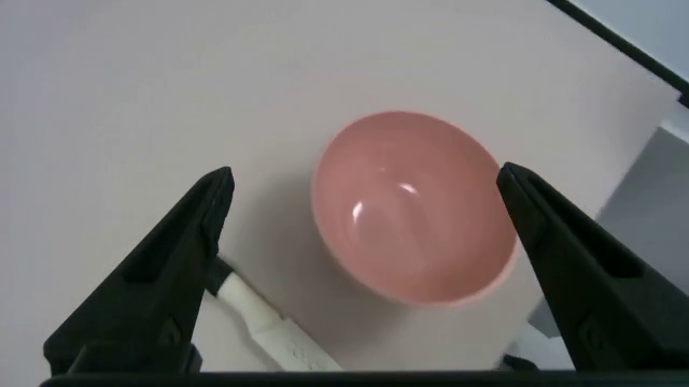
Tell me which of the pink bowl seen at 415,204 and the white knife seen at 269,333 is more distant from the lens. The pink bowl
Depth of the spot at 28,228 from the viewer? Roughly 0.273 m
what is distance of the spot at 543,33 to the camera Roughly 0.490 m
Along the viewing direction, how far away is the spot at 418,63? Roughly 0.422 m
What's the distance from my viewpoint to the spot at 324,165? Roughly 0.260 m
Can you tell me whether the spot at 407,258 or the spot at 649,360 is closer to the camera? The spot at 649,360
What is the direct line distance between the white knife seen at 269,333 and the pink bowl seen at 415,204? Roughly 0.163 m
